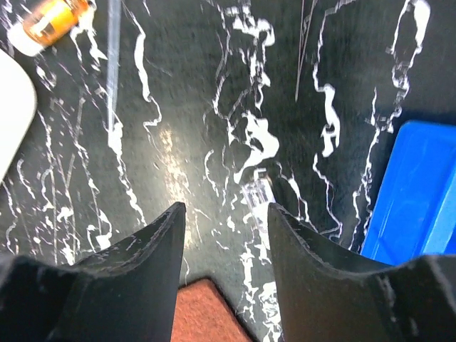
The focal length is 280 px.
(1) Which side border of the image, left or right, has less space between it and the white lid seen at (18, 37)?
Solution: left
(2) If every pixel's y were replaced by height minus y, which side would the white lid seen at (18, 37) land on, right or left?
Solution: left
